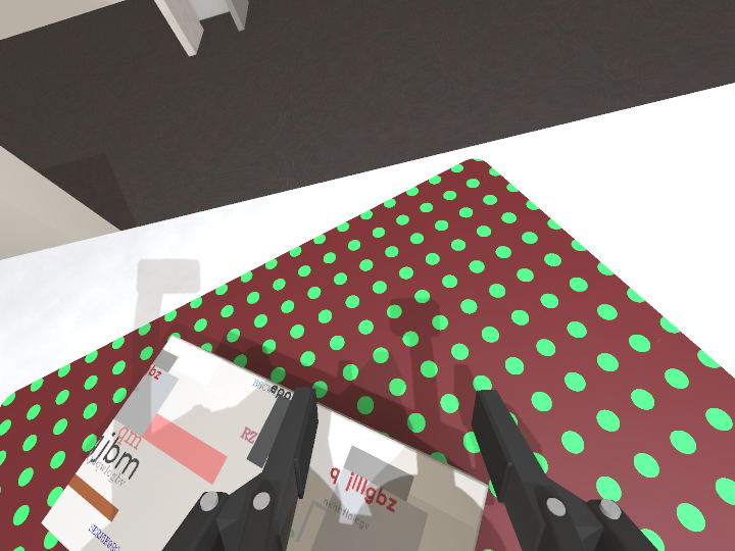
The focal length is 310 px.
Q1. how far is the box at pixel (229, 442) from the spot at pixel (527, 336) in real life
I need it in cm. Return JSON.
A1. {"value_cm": 18.8}

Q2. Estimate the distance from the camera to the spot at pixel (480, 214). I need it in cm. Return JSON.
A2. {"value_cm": 26.4}

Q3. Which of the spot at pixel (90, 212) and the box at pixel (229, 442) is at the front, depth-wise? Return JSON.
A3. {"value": "box at pixel (229, 442)"}

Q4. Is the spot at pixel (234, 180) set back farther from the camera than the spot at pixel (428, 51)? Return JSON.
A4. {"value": false}

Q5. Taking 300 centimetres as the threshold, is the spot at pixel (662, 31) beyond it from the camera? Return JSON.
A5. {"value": false}

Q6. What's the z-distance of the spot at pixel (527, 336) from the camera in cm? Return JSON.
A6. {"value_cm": 20.9}

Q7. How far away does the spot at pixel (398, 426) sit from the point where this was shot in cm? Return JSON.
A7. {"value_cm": 19.7}

